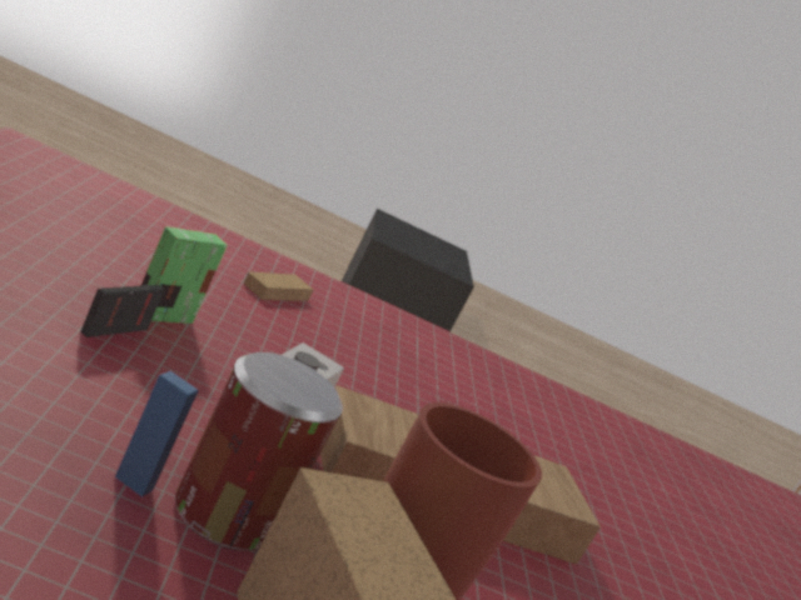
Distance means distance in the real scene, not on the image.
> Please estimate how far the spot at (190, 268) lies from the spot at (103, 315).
4.0 in
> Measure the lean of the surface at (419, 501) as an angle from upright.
1°
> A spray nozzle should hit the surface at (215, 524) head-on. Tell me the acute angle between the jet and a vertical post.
90°
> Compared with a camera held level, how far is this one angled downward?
17°
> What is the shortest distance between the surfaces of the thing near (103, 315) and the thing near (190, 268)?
0.4 in
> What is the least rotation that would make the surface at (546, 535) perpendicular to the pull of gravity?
90°
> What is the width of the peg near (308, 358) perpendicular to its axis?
0.8 in
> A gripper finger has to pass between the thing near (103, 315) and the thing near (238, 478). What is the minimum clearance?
7.1 in
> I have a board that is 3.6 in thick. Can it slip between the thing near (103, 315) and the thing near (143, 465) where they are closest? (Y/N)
Y
